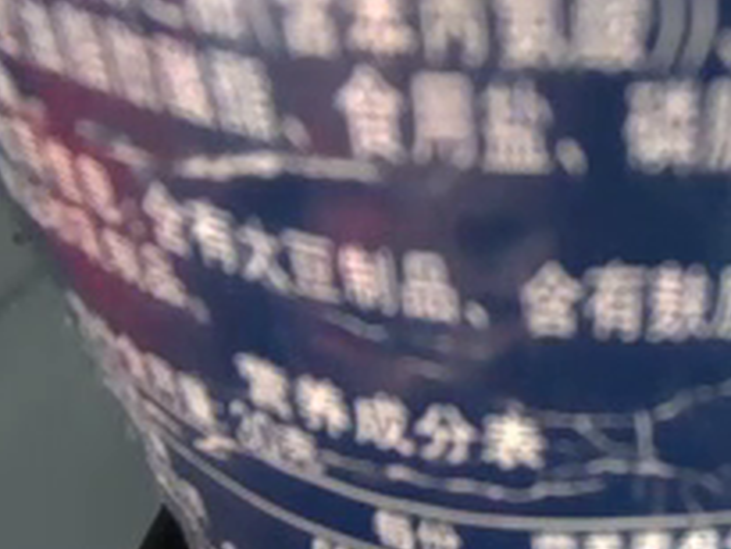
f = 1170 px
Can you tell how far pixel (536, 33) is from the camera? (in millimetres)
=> 34
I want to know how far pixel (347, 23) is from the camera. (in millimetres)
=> 35
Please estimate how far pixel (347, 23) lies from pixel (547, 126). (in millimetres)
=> 7
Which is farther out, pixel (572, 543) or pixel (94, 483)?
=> pixel (94, 483)
